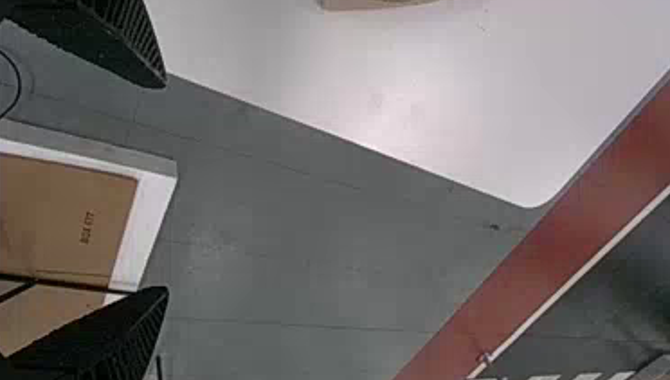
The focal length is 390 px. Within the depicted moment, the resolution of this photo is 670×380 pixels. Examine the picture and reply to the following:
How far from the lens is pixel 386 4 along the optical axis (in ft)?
0.906

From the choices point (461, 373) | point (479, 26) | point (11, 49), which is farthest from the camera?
point (461, 373)

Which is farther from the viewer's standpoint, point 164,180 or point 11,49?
point 164,180

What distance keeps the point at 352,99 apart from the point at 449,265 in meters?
1.913

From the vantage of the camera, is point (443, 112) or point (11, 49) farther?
point (11, 49)

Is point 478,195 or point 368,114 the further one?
point 478,195

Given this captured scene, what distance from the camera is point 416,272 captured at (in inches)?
79.34

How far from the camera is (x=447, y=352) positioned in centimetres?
275.1

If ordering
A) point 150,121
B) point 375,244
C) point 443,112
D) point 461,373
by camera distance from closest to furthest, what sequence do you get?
point 443,112 < point 150,121 < point 375,244 < point 461,373

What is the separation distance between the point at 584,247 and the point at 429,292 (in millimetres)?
1144

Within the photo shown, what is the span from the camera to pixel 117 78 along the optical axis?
0.993 m

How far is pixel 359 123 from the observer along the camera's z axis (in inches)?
13.61

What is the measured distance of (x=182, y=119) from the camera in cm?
112.0

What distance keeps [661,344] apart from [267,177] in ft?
18.573

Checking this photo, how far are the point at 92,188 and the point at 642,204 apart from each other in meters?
2.920

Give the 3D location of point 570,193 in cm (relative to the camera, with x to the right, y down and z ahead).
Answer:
(123.3, 1.8, 208.2)

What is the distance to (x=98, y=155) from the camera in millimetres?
1020

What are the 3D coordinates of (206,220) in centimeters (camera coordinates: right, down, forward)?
(-45.5, 10.8, 136.4)

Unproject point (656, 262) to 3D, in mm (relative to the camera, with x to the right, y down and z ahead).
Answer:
(2533, 568, 3147)

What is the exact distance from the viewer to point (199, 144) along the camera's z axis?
3.880 feet

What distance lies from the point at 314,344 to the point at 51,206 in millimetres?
1480

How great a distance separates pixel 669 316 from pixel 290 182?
15.619 ft

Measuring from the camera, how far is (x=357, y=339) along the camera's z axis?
2.221 meters
